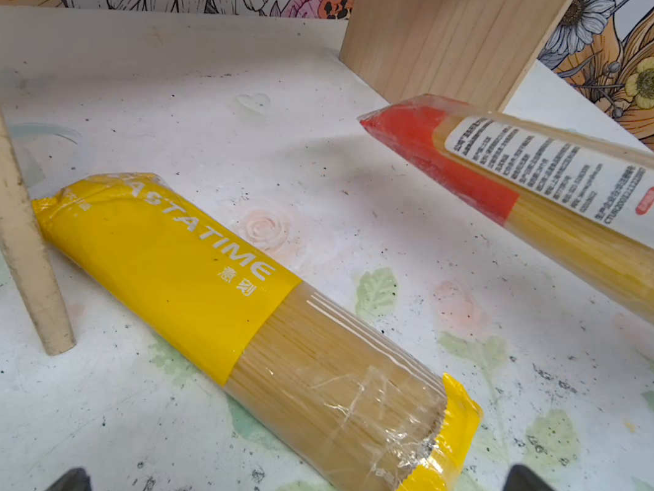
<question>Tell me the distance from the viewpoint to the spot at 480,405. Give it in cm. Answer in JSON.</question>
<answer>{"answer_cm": 26.5}</answer>
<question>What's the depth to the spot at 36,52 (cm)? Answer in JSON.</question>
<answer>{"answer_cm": 36.1}</answer>
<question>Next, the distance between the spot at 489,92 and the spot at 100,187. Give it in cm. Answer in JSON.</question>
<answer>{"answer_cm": 33.2}</answer>
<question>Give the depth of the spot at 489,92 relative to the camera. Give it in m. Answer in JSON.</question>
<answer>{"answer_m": 0.389}</answer>
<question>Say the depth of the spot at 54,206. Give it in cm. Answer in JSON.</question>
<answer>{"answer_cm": 22.9}</answer>
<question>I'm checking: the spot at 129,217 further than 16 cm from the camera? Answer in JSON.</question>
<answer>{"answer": true}</answer>
